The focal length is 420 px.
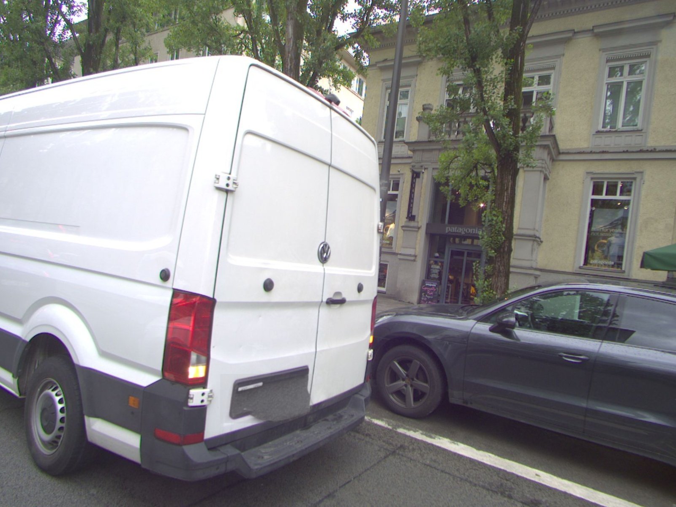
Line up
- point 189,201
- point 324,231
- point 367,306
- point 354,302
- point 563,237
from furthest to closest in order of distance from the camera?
point 563,237
point 367,306
point 354,302
point 324,231
point 189,201

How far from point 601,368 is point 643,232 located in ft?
38.6

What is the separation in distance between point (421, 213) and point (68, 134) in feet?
42.4

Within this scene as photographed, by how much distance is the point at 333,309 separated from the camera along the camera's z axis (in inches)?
113

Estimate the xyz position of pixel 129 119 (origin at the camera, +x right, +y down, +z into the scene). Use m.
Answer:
(-1.24, -0.77, 2.55)

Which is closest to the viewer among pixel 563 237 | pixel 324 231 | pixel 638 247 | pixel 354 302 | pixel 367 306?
pixel 324 231

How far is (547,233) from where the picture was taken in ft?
46.1

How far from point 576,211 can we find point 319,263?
13.6 metres

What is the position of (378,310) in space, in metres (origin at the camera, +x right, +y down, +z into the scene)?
(0.36, 0.48, 3.61)

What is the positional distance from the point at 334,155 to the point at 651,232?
1361 centimetres

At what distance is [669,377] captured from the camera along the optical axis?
3148mm

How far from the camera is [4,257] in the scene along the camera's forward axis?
3.12 meters

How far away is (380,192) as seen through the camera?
11.2 feet

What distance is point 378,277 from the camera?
3.43 meters

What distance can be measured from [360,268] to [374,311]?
49 cm

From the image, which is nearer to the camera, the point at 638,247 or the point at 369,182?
the point at 369,182

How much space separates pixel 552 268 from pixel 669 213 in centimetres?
358

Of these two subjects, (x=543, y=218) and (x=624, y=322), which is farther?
(x=543, y=218)

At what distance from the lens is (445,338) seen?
411cm

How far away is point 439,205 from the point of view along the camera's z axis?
16396 mm

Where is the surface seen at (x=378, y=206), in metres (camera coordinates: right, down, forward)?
(0.34, -0.37, 3.41)

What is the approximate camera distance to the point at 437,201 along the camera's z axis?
16.4 m

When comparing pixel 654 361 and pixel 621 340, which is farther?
pixel 621 340
